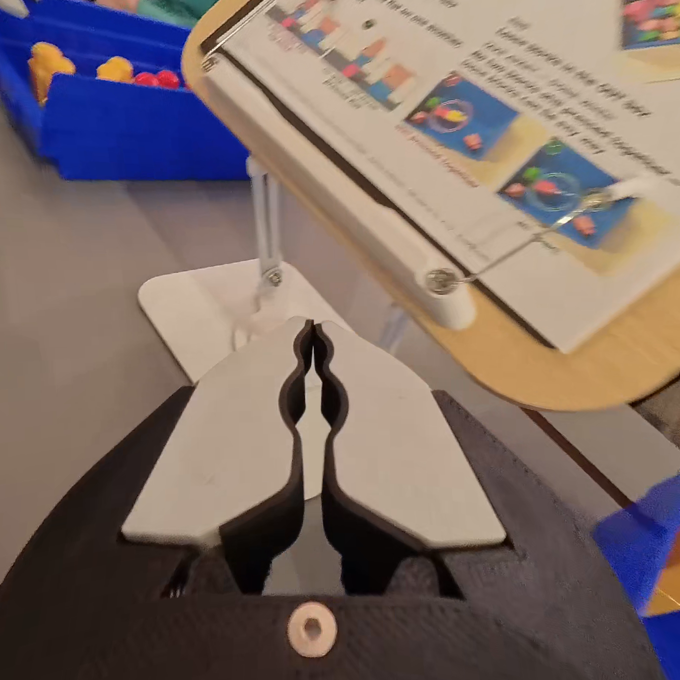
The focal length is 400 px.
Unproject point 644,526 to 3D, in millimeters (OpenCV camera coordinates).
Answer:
(194, 120, 274)

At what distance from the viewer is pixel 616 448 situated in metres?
0.450

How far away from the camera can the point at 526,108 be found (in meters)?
0.198

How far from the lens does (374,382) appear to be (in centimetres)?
9.9

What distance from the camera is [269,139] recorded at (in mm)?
206

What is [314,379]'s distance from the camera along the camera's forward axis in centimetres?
33.2

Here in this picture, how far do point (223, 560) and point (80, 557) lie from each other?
0.071 ft

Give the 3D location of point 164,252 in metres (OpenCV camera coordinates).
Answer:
(-0.169, -0.083, 0.373)

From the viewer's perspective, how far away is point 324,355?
11.4 cm

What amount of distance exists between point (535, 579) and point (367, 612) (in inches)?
1.06

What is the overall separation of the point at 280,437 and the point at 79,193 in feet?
1.379

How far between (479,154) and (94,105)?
342mm

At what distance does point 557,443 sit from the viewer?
16.39 inches

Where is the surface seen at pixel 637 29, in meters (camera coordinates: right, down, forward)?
(0.132, -0.140, 0.196)

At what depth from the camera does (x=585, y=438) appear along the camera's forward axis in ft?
1.446

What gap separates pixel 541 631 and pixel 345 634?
0.088 feet

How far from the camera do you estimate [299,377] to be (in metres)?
0.100
